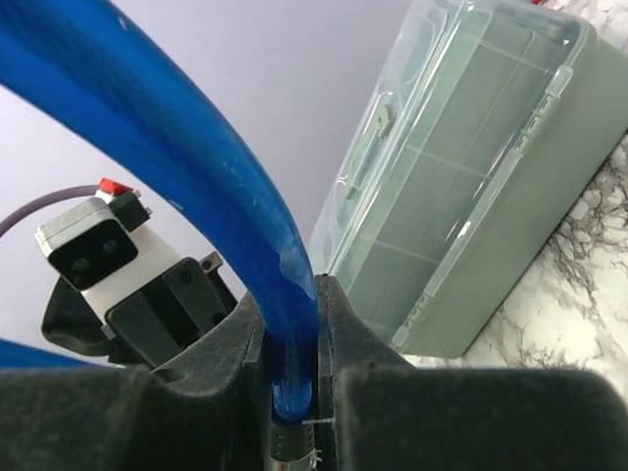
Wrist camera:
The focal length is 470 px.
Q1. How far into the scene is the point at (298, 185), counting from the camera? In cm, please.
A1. 81.0 centimetres

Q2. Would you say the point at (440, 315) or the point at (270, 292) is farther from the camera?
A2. the point at (440, 315)

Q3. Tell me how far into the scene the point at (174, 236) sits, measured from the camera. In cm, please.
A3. 81.2 centimetres

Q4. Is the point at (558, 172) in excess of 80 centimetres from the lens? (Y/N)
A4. N

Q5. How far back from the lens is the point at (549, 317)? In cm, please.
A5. 48.8 centimetres

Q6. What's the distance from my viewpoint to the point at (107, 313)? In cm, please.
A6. 26.2 centimetres

